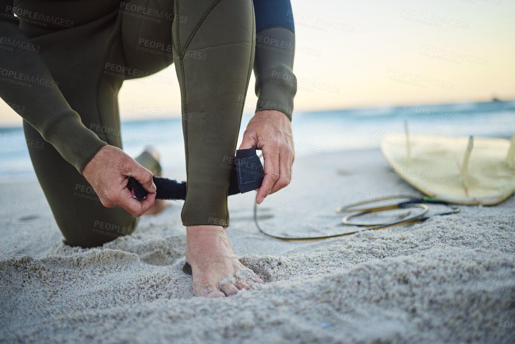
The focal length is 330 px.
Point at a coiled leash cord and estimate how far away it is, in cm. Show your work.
Location: (368, 210)
Edge pixels: (260, 230), (458, 207)
Span in pixels = √((458 - 260)² + (230 - 207)²) = 199 px
Physical span ≈ 42.0 cm
Depth = focal length × physical span / span in pixels = 330 × 42.0 / 199 = 69.6 cm
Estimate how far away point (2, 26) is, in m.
0.47
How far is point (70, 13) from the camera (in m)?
0.58
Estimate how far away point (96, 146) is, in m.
0.43
